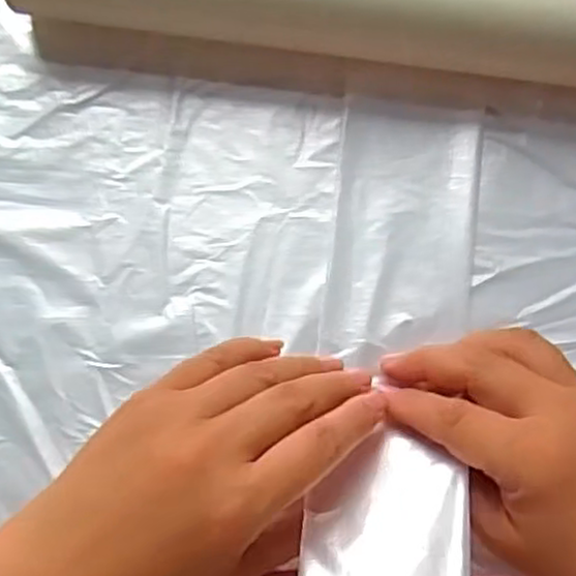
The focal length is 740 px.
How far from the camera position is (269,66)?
331mm

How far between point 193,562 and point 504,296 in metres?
0.166

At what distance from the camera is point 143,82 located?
332 millimetres

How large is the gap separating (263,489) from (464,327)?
0.116m

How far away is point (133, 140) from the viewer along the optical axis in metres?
0.328

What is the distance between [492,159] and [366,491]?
15.5 centimetres

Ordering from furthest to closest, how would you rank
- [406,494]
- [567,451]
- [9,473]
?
[9,473] > [406,494] > [567,451]

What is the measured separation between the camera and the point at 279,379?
0.898 feet

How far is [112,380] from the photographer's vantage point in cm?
31.1

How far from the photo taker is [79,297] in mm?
317

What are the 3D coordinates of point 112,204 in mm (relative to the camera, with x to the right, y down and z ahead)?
(-72, -34, 324)

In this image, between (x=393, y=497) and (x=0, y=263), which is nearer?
(x=393, y=497)

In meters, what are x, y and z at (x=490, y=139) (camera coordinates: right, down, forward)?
(0.090, -0.066, 0.324)

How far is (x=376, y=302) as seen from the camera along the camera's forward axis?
0.312m

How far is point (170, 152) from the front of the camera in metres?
0.327

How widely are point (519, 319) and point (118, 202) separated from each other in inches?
6.96

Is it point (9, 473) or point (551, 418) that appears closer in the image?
point (551, 418)

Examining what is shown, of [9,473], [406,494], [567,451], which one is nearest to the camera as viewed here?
[567,451]

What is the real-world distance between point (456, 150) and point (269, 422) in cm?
15.0

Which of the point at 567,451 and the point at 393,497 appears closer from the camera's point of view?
the point at 567,451

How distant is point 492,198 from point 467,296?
4.6cm

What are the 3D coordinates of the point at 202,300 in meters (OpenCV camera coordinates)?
(-0.035, 0.006, 0.315)

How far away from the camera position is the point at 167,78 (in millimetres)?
331
